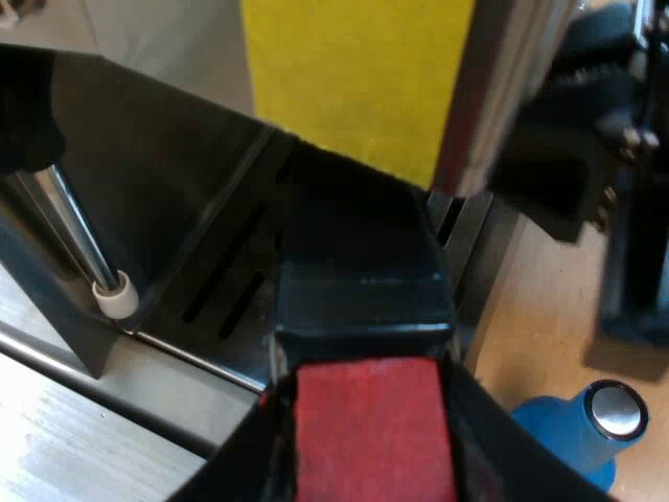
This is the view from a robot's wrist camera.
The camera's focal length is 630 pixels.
Input: If I'm looking through this camera, how far away is the surface at <551, 263>? Round it.
Output: approx. 14 in
Input: I want to know how far the surface at <69, 77> is from the camera. Round it.
Output: approx. 7 in
Input: I need to know: is the surface at <89, 90> over 13 in from the camera? Reply YES or NO.
Output: NO
Input: Report the depth value at the surface at <206, 110>. Round it.
Output: approx. 10 in
